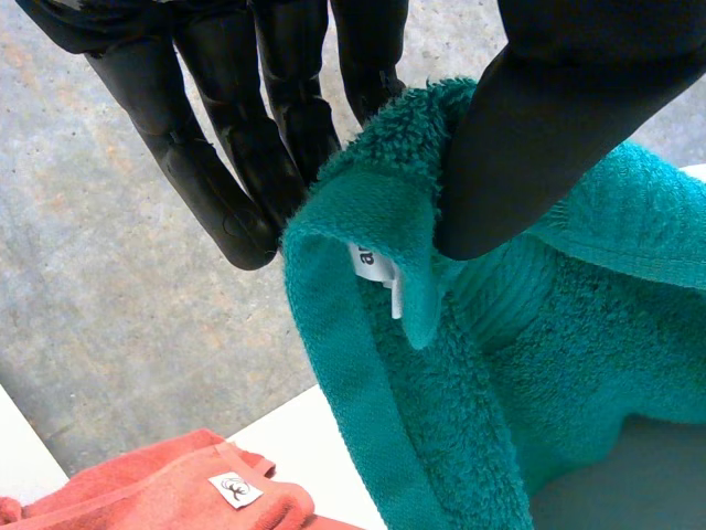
how much behind the spot at (62, 226) is the spot at (687, 165)
=> The gap is 33.3 centimeters.
Under 45 centimeters from the camera, the spot at (88, 456)?
=> nope
Which is the more distant of the spot at (105, 487) and the spot at (87, 330)?
=> I'd go with the spot at (87, 330).
Please determine how far apart the spot at (87, 330) and the spot at (83, 66) are.
=> It's about 35.5 centimeters.
Estimate how far from the lens the spot at (83, 66) is.
=> Its depth is about 56.8 centimeters.
What depth does the camera see the spot at (39, 329) at?
=> Its depth is about 57.8 centimeters.
